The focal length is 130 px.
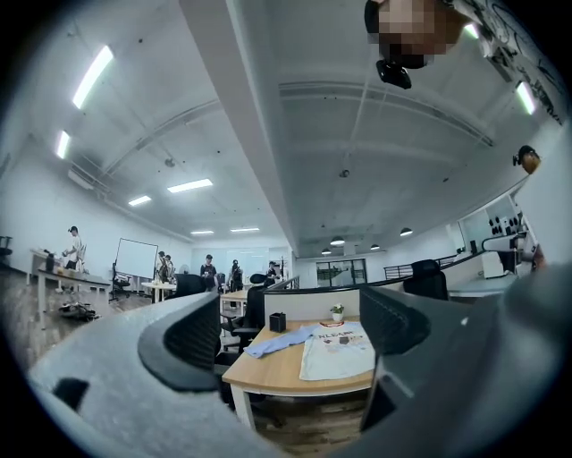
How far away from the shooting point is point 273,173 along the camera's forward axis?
135.8 cm

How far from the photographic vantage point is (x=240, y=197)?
435.8 cm

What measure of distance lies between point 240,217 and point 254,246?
1388mm

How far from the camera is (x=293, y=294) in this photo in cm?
112.4

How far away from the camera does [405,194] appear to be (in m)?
4.046

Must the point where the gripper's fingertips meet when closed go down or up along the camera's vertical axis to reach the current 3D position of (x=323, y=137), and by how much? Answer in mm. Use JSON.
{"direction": "up", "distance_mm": 1841}

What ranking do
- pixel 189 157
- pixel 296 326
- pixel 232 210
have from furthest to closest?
pixel 232 210, pixel 189 157, pixel 296 326

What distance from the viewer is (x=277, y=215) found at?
2351 mm

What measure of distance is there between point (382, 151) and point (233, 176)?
12.697ft

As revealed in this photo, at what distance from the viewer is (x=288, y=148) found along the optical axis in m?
2.600

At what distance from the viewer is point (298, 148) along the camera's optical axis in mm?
2625

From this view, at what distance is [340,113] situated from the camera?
1.879 metres

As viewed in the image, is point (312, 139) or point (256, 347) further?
point (312, 139)

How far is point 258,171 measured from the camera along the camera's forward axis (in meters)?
1.298

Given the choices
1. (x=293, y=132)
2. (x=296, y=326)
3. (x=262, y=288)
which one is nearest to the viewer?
(x=296, y=326)

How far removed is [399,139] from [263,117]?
3.122 metres

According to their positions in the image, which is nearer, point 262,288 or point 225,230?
point 262,288

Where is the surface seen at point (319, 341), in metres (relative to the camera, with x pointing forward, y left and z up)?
(0.636, -0.169, -0.670)

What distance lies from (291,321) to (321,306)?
28.8 cm

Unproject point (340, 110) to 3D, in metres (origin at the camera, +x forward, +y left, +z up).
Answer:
(1.830, -0.877, 2.014)

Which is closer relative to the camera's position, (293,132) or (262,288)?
(262,288)

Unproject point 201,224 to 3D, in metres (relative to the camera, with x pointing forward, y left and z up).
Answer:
(5.730, 4.217, 0.108)

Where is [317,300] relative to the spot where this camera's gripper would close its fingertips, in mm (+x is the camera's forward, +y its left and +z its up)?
(981, -233, -599)

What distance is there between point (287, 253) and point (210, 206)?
3626mm

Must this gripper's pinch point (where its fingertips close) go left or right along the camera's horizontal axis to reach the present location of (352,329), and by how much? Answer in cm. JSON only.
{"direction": "right", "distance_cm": 40.4}

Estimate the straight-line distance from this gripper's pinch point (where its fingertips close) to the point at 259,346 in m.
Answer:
0.806

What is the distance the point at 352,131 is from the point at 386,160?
4.439 feet
